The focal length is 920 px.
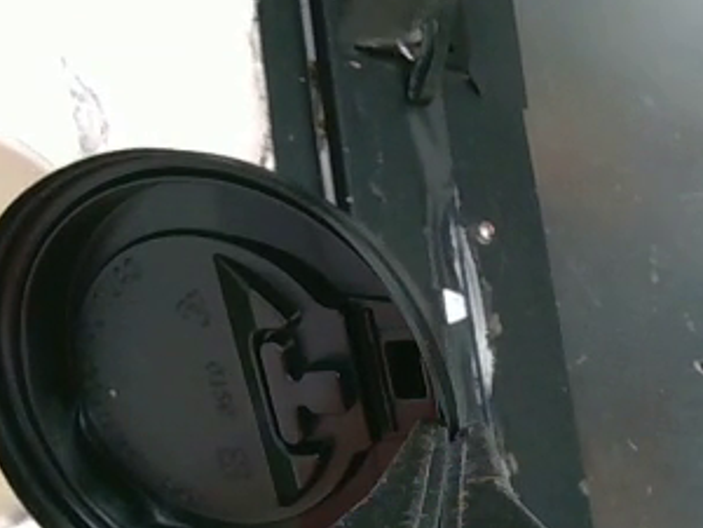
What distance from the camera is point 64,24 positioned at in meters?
0.350

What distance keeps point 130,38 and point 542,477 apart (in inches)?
10.45

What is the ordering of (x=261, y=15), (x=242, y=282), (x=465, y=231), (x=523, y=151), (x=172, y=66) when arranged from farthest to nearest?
(x=523, y=151) → (x=465, y=231) → (x=261, y=15) → (x=172, y=66) → (x=242, y=282)

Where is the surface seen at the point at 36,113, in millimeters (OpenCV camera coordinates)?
(-106, -50, 336)

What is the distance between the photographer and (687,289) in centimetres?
55.2

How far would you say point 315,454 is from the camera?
0.169m

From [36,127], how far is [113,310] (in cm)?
18.1

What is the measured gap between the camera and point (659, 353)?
519mm

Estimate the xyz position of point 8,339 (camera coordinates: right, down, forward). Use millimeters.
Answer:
(-59, 13, 170)

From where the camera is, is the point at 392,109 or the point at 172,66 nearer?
the point at 172,66

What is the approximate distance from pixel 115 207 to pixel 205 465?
0.169 feet

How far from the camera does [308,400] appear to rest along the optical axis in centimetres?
16.6

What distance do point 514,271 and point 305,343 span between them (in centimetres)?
30.9

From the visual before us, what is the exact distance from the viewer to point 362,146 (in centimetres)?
42.2

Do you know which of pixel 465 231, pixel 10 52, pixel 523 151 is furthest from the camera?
pixel 523 151

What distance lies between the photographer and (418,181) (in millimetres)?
437

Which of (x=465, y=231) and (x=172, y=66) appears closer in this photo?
(x=172, y=66)

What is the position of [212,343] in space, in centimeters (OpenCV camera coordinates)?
(-2.4, 1.5, 16.9)

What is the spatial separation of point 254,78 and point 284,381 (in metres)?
0.248

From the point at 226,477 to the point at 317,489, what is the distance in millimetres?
19

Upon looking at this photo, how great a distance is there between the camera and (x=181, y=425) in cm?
17.8

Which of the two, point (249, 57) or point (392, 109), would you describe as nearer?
point (249, 57)

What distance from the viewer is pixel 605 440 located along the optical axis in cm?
47.1
